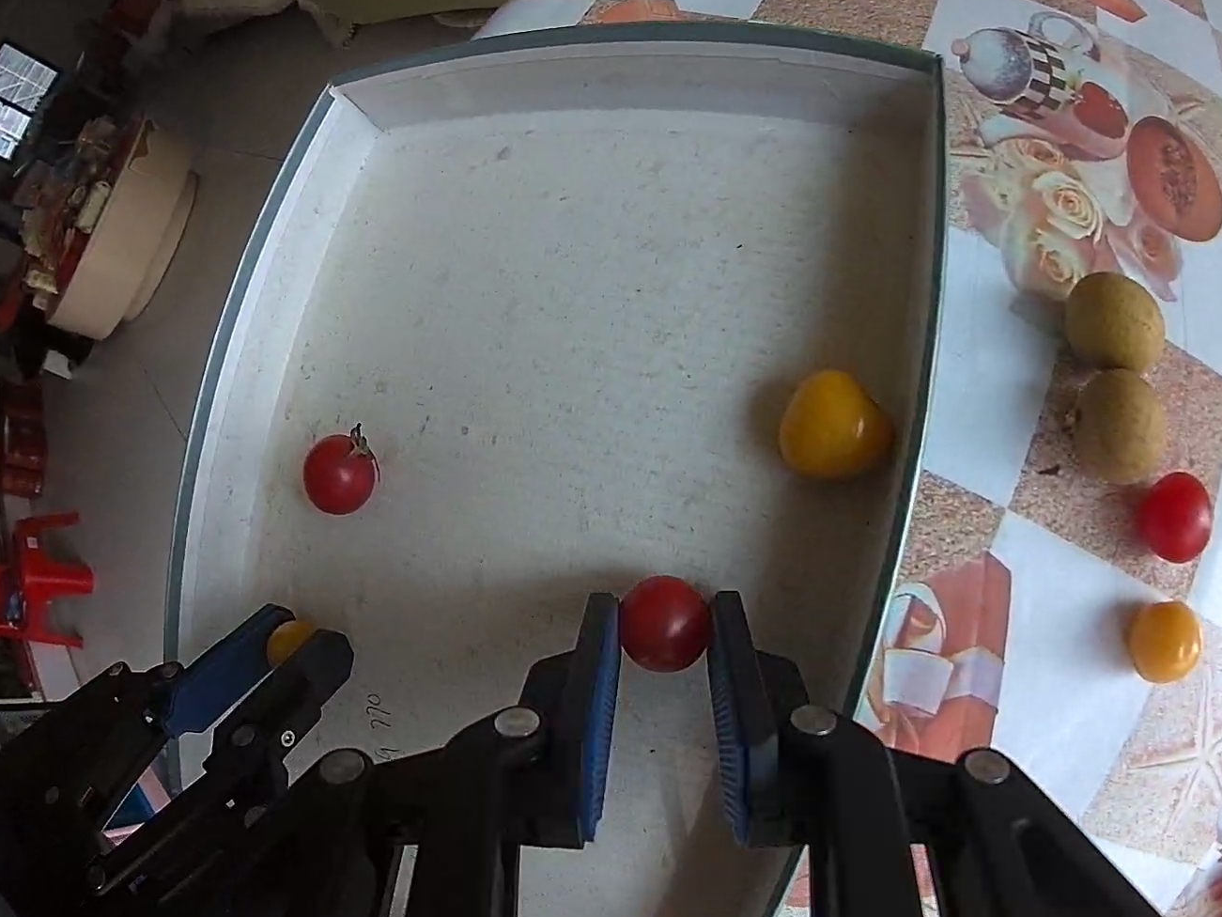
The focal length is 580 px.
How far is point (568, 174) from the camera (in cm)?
15.9
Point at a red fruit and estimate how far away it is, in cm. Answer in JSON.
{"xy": [663, 623], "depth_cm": 11.2}
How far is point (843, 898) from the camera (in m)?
0.045
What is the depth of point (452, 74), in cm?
15.4
